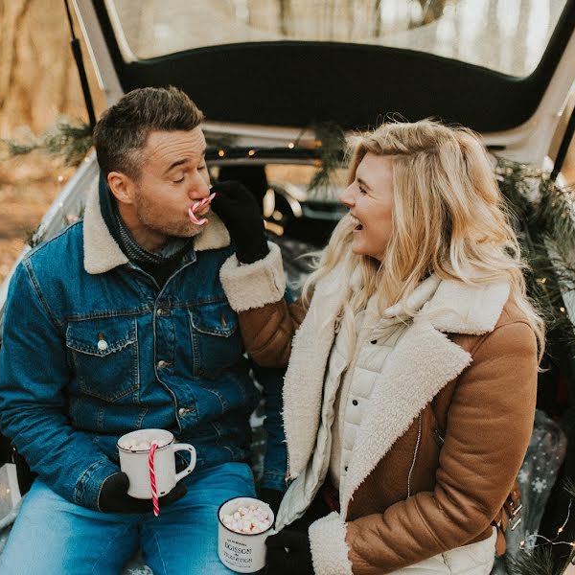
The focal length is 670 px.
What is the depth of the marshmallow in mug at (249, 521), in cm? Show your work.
Edges: (223, 524), (268, 512)
Actual span: about 12.6 cm
Span in pixels = sqrt((268 - 223)^2 + (524 - 512)^2) = 47 px
Depth = focal length * actual span / span in pixels = 670 * 12.6 / 47 = 179.6 cm
